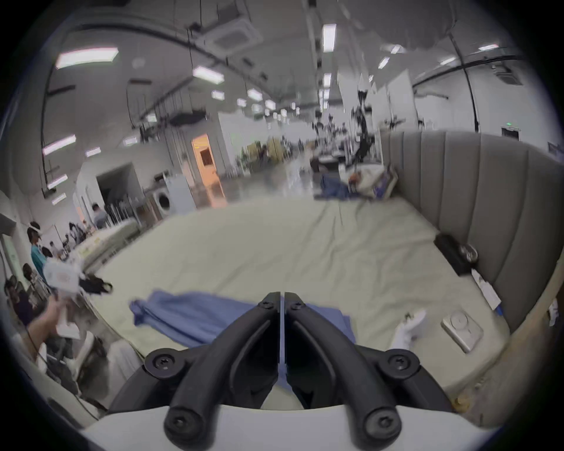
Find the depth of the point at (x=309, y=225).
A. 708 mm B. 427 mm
A. 708 mm
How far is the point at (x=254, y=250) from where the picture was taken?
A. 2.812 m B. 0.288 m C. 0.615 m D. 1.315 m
C. 0.615 m
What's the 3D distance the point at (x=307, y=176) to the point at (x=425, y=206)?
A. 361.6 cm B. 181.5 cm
A. 361.6 cm
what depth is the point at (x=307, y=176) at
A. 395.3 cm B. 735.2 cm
A. 395.3 cm
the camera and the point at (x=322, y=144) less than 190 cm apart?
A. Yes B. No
B. No
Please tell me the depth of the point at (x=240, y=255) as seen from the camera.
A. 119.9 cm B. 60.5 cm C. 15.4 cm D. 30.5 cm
B. 60.5 cm
